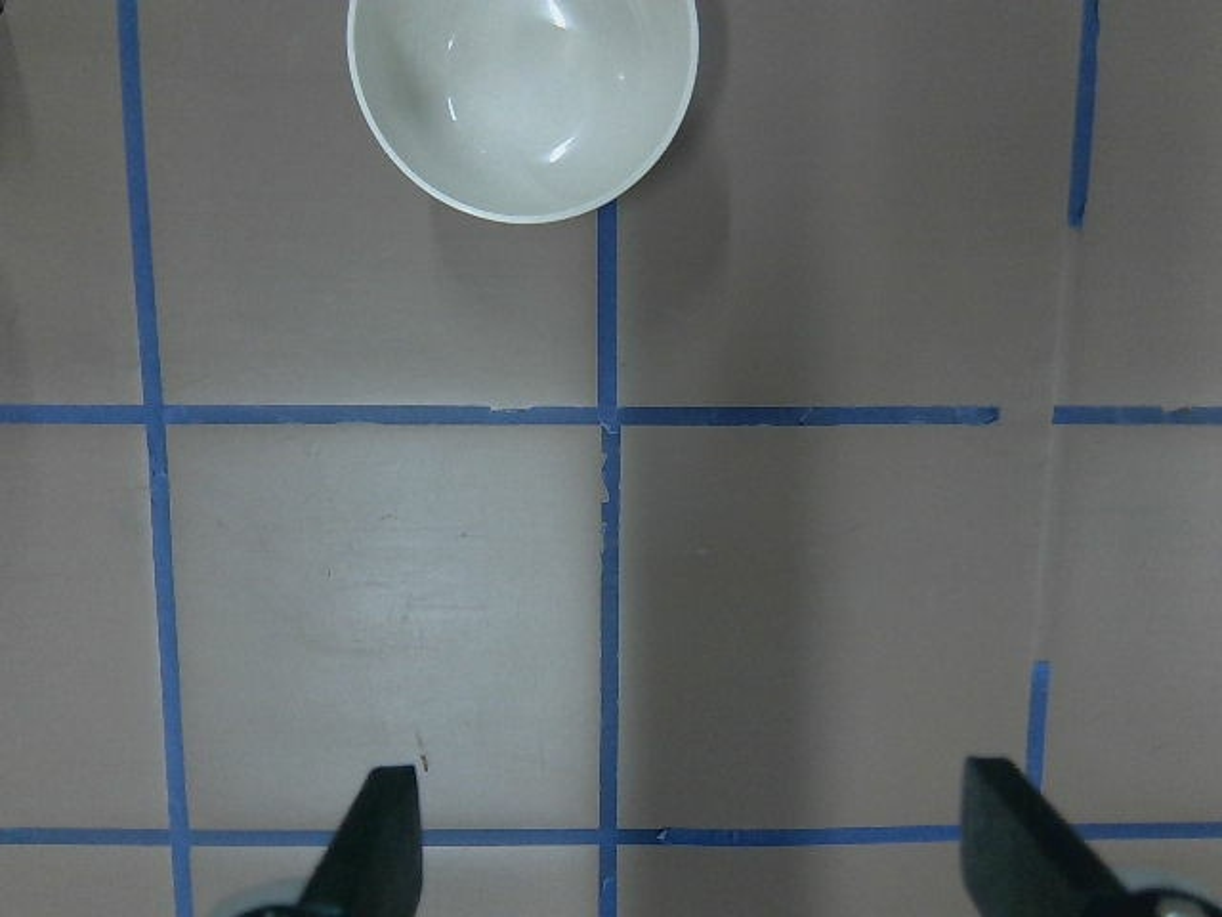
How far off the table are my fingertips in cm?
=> 31.8
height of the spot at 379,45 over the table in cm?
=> 5.0
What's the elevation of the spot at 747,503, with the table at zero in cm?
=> 0.0
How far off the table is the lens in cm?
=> 46.9
